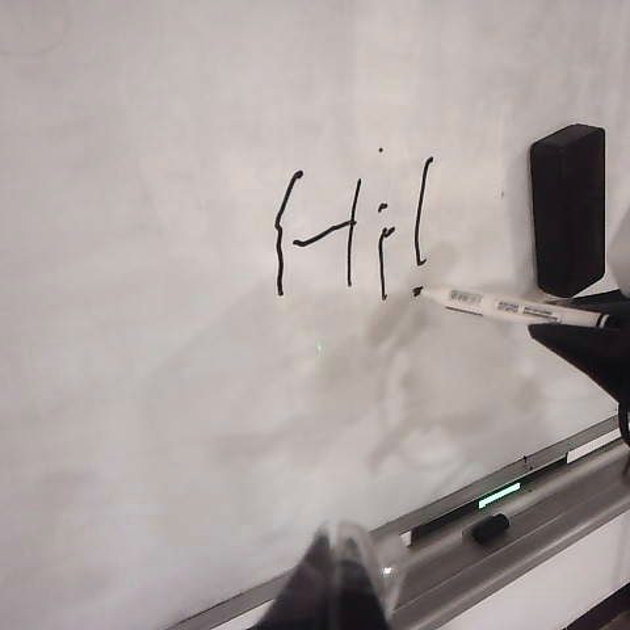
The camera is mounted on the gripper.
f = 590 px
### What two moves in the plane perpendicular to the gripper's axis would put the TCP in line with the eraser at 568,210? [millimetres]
Right 134 millimetres, down 61 millimetres

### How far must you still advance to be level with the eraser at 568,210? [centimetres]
34.7 centimetres

